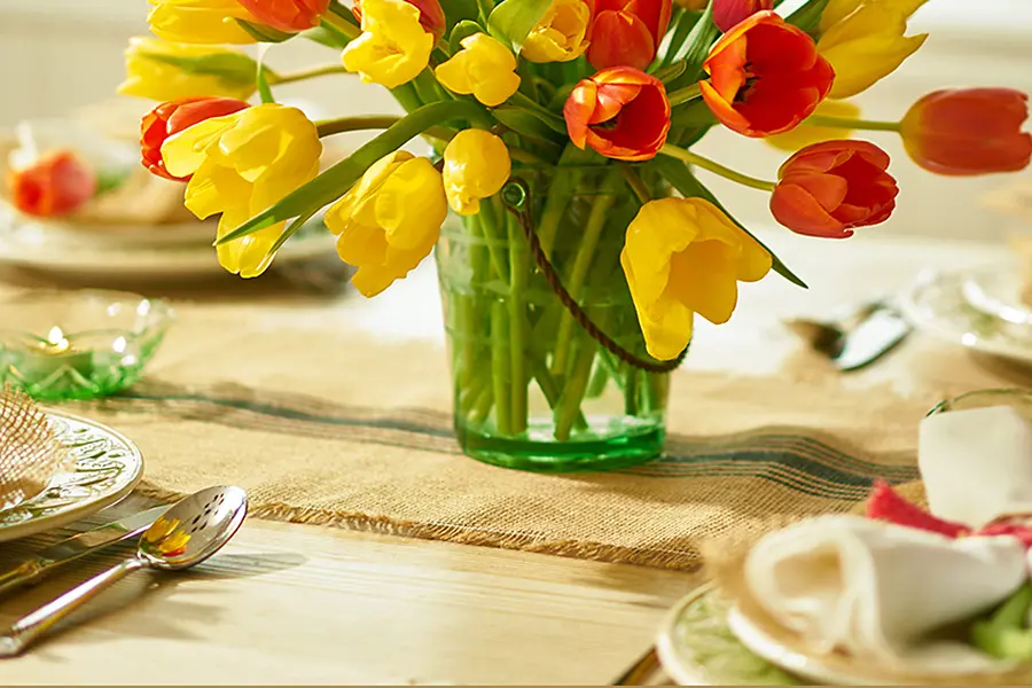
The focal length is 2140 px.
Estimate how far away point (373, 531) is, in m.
1.368
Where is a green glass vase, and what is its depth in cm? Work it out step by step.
Pixel: (539, 335)
Edges: (532, 170), (564, 470)
Size in pixels = √((564 − 532)² + (470 − 170)²) = 302 px
Actual size ≈ 20.5 cm
Depth = focal length × actual size ÷ size in pixels = 2140 × 20.5 ÷ 302 = 145.3 cm
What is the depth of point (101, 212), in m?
2.114
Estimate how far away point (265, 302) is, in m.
2.023
